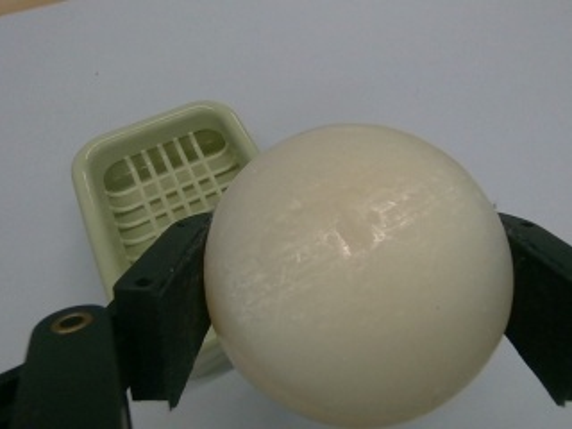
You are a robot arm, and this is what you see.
1. From this vantage point, how far off is pixel (311,183)? I need it in centimeters. Leave out the unit.
7.7
2. How far is pixel (494,392) from pixel (420,392)? I need it in centimeters. Leave out the unit.
12.8
3. Work out how far pixel (494,392) is from the camera's viewpoint. I need it in centimeters. Leave out the unit.
16.5
